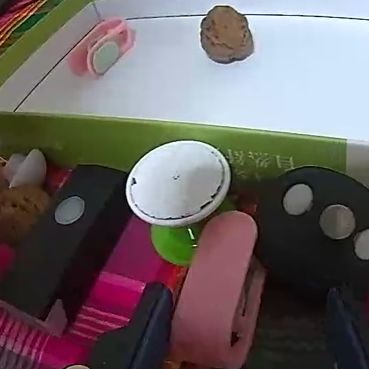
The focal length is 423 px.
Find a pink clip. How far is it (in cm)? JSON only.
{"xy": [103, 54], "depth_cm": 23.5}
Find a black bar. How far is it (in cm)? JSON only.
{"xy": [67, 250], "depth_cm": 13.5}
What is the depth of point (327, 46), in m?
0.222
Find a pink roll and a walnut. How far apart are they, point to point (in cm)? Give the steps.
Pink roll: pixel (218, 298), depth ~ 11.4 cm
Walnut: pixel (226, 35), depth ~ 21.0 cm
Offset in the image plane ~ 11.0 cm
Depth offset = 21.0 - 11.4 = 9.6 cm
Distance = sqrt(offset in the image plane**2 + depth offset**2) = sqrt(11.0**2 + 9.6**2) = 14.6 cm
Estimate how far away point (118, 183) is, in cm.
15.3
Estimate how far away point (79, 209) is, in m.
0.146
